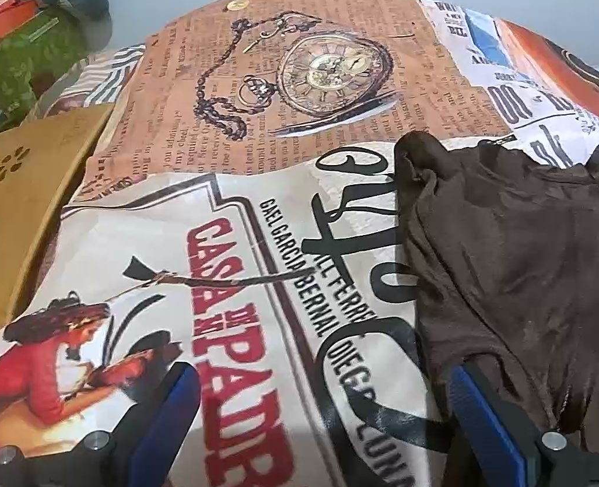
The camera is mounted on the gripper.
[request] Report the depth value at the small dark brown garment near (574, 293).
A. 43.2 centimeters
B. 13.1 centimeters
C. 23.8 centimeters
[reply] B
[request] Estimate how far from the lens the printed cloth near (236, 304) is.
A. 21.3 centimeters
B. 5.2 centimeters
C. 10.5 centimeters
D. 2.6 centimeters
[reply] A
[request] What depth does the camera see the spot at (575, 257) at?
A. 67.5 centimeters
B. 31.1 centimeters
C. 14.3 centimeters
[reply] C
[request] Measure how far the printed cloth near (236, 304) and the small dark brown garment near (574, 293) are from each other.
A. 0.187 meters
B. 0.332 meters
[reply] A
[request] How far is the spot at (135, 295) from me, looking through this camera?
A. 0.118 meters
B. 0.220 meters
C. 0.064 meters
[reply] B
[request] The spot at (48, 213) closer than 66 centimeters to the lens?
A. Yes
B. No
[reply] A
